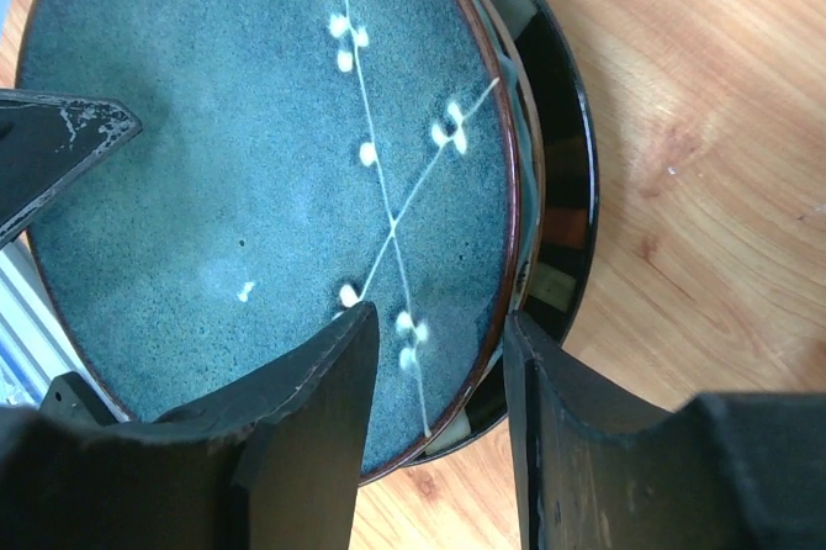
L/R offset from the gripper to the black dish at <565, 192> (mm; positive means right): +39
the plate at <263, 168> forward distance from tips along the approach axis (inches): 2
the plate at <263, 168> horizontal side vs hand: left
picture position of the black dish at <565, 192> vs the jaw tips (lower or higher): higher
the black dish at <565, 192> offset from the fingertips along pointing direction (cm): 4
